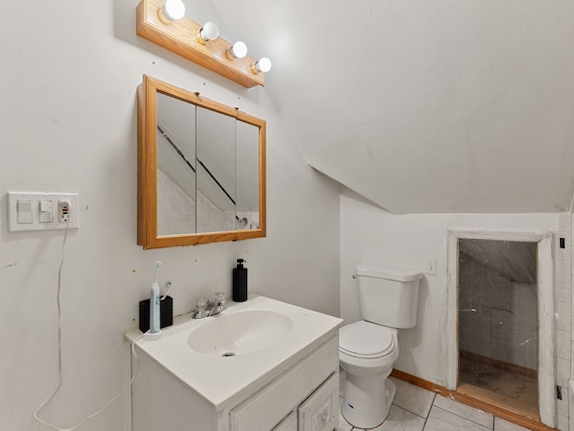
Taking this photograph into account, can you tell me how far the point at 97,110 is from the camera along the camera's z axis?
3.09ft

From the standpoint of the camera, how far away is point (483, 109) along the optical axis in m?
1.24

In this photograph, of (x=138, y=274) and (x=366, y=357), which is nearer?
(x=138, y=274)

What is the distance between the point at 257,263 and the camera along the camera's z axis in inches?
59.3

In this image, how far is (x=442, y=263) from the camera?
1.81m

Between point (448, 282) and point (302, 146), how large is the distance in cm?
127

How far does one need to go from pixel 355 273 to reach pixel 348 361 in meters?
0.69

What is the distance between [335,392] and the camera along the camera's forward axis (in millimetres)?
1114

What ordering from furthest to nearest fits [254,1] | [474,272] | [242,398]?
[474,272]
[254,1]
[242,398]

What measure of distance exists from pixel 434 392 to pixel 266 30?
236cm

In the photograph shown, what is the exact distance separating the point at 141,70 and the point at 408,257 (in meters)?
1.82

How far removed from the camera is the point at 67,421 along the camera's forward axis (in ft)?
2.90

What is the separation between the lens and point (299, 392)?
0.92 metres

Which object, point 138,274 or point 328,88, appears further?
point 328,88

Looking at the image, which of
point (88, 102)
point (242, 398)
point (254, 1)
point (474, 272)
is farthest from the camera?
point (474, 272)

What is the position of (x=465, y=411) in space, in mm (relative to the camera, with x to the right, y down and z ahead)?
(1056, 1157, 1674)

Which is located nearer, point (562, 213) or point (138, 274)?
point (138, 274)

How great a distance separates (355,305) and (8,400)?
1871mm

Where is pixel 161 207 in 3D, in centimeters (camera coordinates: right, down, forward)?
(-46, -3, 105)

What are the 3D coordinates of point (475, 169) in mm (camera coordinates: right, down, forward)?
(988, -243, 1483)

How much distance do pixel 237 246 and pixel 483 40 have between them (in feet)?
4.31

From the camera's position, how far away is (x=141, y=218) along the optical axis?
1006mm

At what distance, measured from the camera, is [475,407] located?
1697mm
